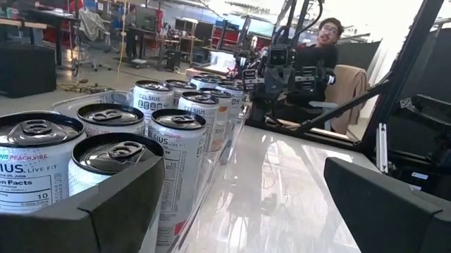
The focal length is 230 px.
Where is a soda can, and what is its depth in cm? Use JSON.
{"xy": [177, 129], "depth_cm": 20.8}
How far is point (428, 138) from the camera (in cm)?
82.1
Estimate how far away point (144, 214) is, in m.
0.087
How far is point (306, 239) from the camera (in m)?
0.331
